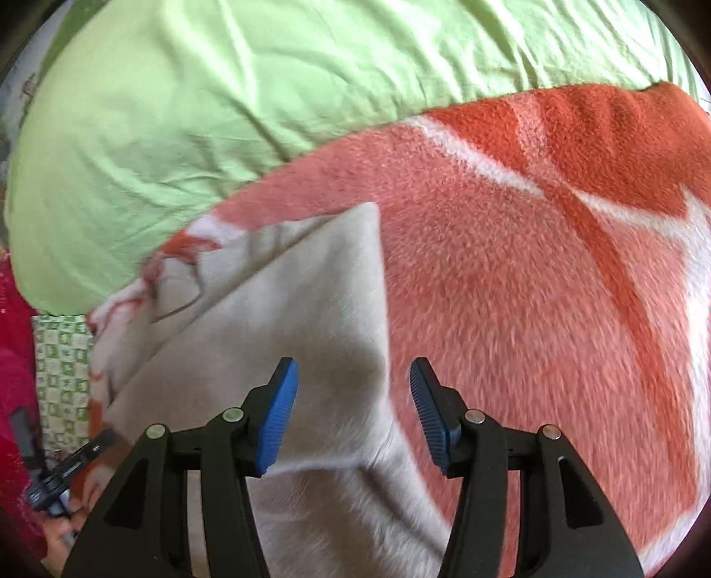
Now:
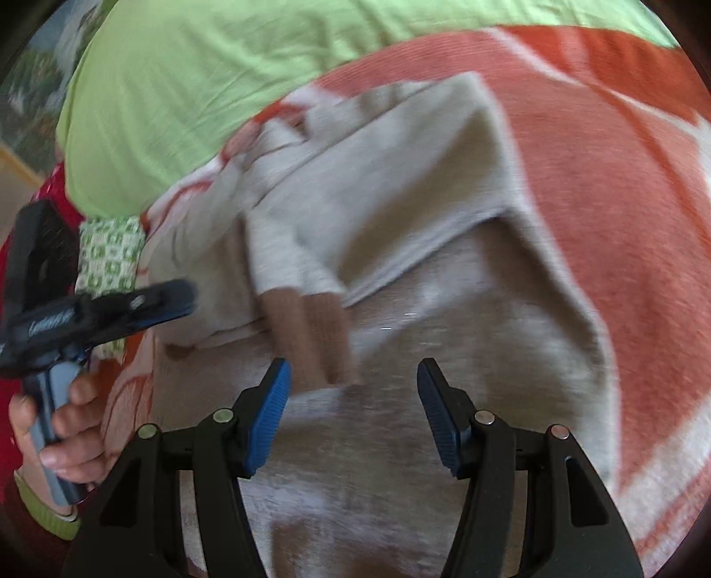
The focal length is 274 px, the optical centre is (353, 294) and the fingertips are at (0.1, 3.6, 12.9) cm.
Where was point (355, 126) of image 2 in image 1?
[239, 279]
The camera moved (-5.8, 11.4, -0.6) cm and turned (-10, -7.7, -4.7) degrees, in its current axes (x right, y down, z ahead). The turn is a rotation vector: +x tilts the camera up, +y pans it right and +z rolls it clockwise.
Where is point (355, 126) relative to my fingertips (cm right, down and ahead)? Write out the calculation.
Same point in image 1: (239, 279)
Lens distortion: too large to triangulate
Estimated depth ≈ 24.5 cm
Right of the camera ≈ 0.2 cm
Down from the camera ≈ -17.4 cm
Offset = (right, down, depth) - fingertips = (0.2, -17.4, 24.5) - (0.1, 3.6, 12.9) = (0.1, -21.0, 11.6) cm
Between the fingers? no
